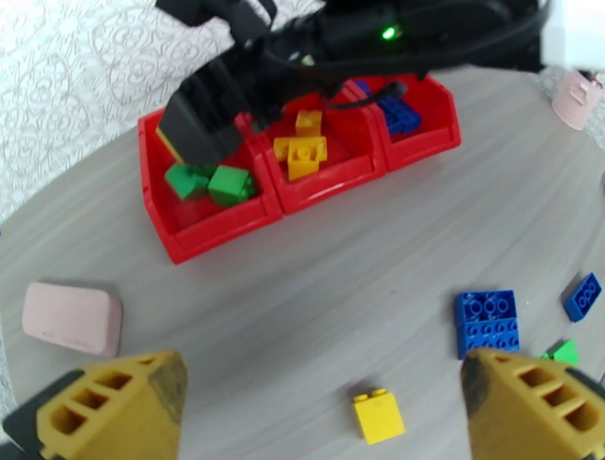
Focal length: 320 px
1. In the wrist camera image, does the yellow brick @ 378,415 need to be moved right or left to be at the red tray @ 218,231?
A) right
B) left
B
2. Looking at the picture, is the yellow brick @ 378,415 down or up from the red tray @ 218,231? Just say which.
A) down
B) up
A
